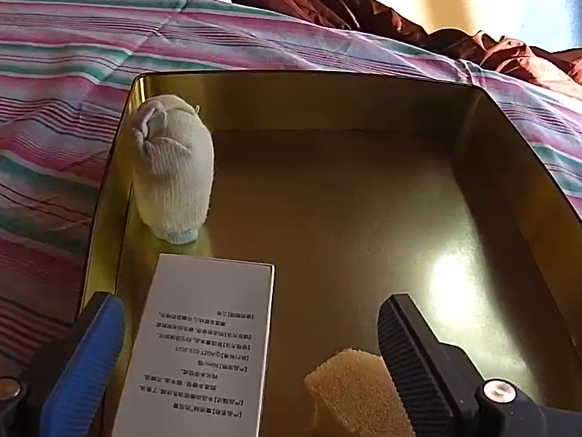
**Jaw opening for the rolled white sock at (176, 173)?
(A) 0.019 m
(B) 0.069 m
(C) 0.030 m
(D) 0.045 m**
(D)

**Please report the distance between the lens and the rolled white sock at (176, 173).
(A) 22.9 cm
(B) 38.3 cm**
(A)

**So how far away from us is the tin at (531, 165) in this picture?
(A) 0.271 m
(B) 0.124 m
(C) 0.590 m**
(A)

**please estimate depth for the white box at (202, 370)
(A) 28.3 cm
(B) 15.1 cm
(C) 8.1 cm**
(B)

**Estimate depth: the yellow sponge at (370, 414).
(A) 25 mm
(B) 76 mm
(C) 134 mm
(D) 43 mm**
(C)

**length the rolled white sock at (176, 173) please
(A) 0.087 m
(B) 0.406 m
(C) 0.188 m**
(A)

